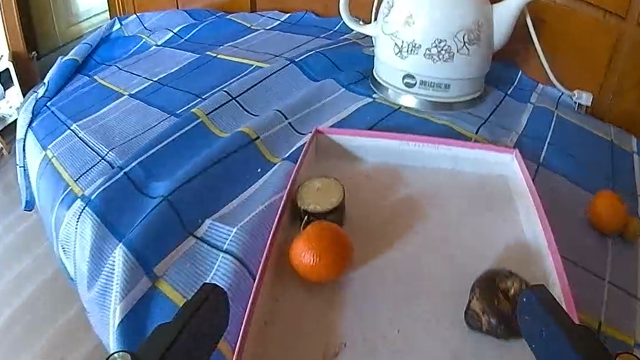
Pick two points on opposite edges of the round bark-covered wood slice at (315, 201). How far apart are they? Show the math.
Real size ≈ 3.5 cm
Endpoints: (295, 202), (345, 200)
Apparent size = √((345 − 295)² + (202 − 200)²) = 50 px
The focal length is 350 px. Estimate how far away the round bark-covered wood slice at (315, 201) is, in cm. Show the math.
Depth = focal length × real size ÷ apparent size = 350 × 3.5 ÷ 50 = 24.5 cm
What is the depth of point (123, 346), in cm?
17.0
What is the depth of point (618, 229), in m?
0.26
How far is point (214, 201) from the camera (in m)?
0.27
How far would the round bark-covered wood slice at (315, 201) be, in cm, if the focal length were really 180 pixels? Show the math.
Depth = focal length × real size ÷ apparent size = 180 × 3.5 ÷ 50 = 12.6 cm
